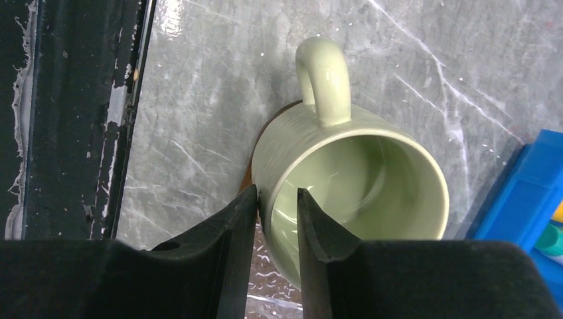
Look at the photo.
Input: Left or right: where is the pale green mug relative to the jaws?
Output: right
Input: What forward advance puts the fingertips level with the pale green mug? Use metres. Leave out the unit.
Output: 0.056
